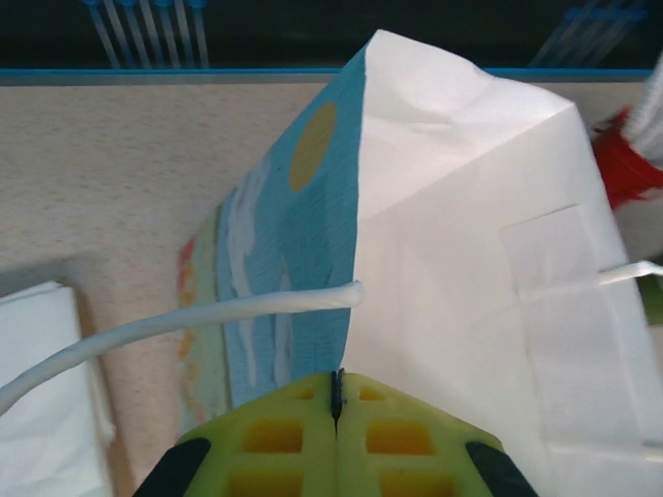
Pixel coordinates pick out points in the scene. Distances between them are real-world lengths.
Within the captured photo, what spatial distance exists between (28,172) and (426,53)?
47.0 centimetres

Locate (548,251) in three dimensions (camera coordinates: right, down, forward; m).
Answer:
(0.101, 0.001, 0.187)

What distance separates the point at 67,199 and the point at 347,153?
17.22 inches

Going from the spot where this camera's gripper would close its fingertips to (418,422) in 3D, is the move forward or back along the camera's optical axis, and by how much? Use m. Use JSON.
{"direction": "back", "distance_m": 0.024}

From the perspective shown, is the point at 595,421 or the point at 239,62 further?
the point at 239,62

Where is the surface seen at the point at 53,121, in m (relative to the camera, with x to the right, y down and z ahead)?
(-0.322, -0.146, 0.461)

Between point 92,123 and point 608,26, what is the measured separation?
0.721 metres

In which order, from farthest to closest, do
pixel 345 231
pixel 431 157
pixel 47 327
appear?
pixel 47 327
pixel 431 157
pixel 345 231

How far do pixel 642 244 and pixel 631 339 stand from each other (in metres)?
0.478

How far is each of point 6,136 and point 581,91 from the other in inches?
31.03

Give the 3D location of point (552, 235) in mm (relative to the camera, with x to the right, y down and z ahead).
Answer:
(102, -6, 185)

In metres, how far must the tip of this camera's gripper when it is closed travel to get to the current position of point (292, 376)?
0.033

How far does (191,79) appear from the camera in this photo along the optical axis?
20.46 inches

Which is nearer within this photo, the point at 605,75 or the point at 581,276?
the point at 581,276

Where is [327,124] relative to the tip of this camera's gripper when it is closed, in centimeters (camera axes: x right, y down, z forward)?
(-0.2, -7.0, 2.2)

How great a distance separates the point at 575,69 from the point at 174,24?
0.615 meters

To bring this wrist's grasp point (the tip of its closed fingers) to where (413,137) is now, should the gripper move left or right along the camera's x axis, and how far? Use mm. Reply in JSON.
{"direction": "right", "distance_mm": 37}

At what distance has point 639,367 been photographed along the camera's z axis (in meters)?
0.156

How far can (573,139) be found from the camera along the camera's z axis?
0.176 metres

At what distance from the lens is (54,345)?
12.71 inches

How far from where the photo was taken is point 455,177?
22.3cm

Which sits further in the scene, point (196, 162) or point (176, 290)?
point (196, 162)

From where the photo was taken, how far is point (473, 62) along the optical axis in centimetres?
61.2

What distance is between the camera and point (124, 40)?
1.579ft

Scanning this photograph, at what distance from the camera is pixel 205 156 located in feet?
1.563

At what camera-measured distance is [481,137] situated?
0.193 m

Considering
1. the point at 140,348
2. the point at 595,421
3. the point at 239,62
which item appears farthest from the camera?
the point at 239,62
